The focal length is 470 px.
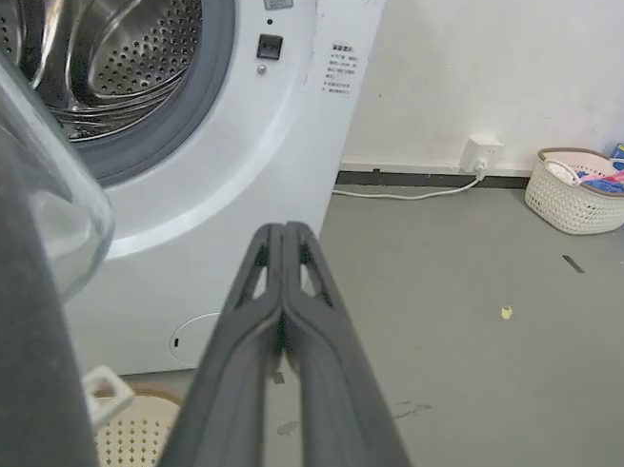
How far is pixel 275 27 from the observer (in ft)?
1.345

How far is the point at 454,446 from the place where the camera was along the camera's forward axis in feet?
2.264

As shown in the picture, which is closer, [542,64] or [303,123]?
[303,123]

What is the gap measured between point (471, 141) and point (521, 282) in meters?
0.413

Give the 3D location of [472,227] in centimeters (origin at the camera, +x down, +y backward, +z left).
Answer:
(-1.4, -117.6, -39.6)

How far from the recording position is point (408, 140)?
117.7cm

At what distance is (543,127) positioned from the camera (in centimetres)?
128.1

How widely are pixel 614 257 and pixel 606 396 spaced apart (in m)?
0.501

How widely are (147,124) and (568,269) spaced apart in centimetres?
103.3

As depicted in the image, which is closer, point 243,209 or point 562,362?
point 243,209

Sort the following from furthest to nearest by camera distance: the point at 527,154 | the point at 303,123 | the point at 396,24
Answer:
the point at 527,154 → the point at 396,24 → the point at 303,123

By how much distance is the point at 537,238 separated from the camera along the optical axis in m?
1.201

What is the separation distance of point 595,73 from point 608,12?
0.158 meters

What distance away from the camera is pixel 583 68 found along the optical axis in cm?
118.0

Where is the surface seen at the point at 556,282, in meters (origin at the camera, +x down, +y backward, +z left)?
(0.112, -1.061, -0.546)

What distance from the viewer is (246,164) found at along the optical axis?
483 millimetres

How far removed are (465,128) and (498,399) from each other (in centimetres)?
70.5

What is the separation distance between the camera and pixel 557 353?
88.6 cm

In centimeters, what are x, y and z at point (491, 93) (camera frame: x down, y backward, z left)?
(-35.3, -116.6, -44.8)

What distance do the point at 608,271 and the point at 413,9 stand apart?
0.774 meters

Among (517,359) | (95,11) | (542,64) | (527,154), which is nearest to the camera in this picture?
(95,11)

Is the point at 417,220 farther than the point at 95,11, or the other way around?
the point at 417,220

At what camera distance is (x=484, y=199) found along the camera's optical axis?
1312 millimetres
